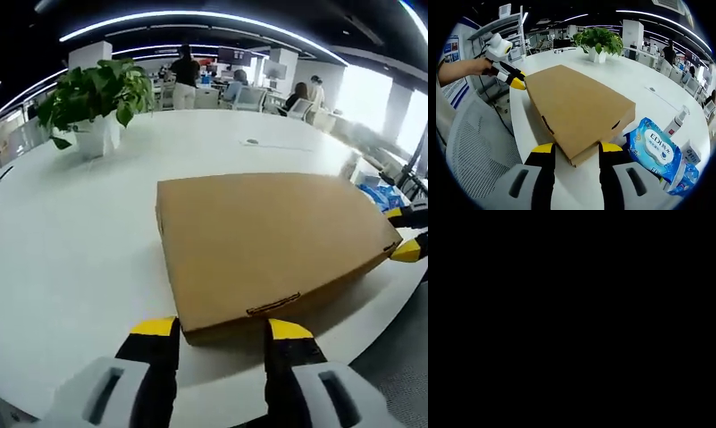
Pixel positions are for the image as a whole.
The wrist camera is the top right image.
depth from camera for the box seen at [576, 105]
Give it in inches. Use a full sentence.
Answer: The z-distance from the camera to the box seen at [576, 105] is 5.9in.
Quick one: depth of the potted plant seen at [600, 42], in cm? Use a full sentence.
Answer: Along the camera's viewing axis, the potted plant seen at [600, 42] is 50.6cm out.
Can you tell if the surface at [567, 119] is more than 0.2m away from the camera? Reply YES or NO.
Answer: NO
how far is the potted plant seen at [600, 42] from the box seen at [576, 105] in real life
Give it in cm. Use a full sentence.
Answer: The direct distance between the box seen at [576, 105] and the potted plant seen at [600, 42] works out to 56.9cm.
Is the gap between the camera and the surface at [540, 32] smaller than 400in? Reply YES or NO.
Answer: YES
